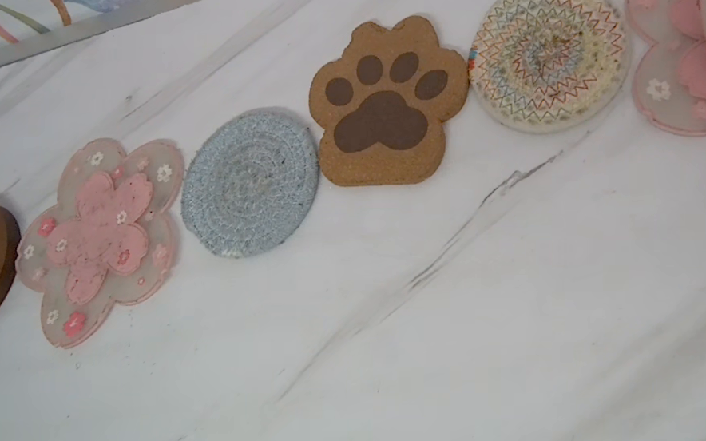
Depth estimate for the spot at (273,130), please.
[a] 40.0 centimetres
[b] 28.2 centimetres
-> a
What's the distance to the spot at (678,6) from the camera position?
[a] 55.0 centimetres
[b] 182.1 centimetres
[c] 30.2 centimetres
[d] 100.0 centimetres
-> c
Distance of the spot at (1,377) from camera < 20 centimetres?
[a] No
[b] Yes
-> a
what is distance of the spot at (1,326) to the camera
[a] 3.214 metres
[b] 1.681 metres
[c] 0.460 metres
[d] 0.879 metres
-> c
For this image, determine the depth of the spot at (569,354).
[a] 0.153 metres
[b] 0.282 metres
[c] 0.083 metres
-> b
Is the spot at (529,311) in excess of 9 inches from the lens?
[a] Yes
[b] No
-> a
